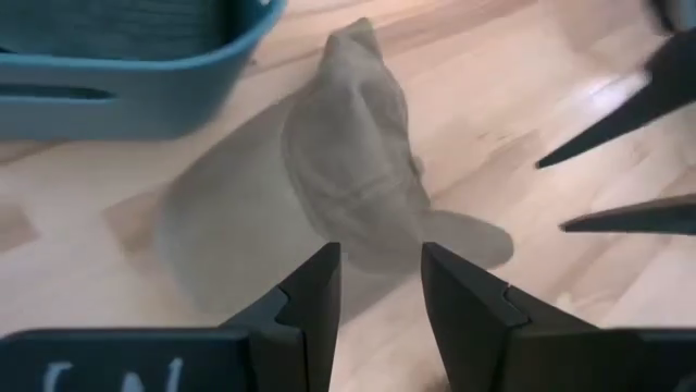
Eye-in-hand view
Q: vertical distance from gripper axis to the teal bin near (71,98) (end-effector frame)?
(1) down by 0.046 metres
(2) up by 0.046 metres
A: 2
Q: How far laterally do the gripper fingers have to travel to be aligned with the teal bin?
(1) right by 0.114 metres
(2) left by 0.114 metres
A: 2
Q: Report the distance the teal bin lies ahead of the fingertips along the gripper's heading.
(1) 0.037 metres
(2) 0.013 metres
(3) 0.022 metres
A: 1
